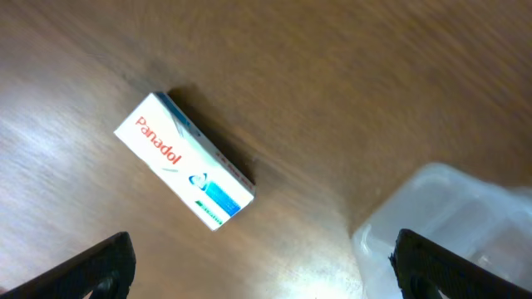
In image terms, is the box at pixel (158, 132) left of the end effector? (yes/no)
Yes.

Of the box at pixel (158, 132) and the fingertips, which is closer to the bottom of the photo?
The fingertips.

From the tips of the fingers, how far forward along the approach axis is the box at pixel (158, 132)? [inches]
Around 5 in.

